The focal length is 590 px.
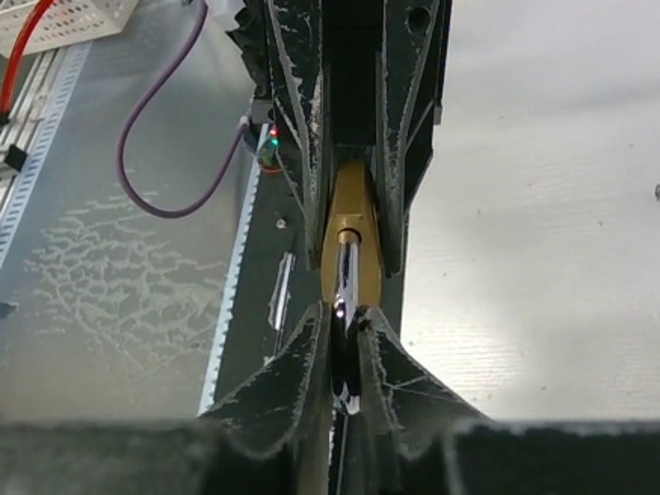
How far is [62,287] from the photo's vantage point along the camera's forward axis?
25.35 inches

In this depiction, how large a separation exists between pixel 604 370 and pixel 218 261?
346mm

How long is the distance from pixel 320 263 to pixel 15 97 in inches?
34.48

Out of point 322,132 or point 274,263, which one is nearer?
point 322,132

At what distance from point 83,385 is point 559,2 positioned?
0.569 m

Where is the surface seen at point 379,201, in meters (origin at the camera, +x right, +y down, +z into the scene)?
(0.016, -0.015, 0.188)

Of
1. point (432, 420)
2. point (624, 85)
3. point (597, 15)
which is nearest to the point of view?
point (432, 420)

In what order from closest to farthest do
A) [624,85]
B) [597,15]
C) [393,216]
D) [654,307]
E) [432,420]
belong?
[432,420]
[393,216]
[654,307]
[624,85]
[597,15]

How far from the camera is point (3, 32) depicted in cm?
87.7

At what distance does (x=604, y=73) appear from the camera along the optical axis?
1.556ft

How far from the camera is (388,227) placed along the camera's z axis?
0.617 feet

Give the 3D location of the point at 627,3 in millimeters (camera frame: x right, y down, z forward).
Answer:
(257, -211, 496)

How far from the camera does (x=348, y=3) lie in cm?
20.5

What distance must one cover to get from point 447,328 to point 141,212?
371 mm

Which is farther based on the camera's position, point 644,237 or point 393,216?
point 644,237

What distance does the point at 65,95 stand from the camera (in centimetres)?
83.0

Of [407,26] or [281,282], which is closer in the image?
[407,26]

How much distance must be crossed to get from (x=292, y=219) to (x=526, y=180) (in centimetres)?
20.8

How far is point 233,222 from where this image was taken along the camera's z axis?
0.577 m

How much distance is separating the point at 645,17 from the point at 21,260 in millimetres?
693

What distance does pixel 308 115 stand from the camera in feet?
0.623

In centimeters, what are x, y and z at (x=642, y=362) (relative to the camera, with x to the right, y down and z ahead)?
(20.0, 7.4, 36.6)

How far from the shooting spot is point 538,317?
409 mm
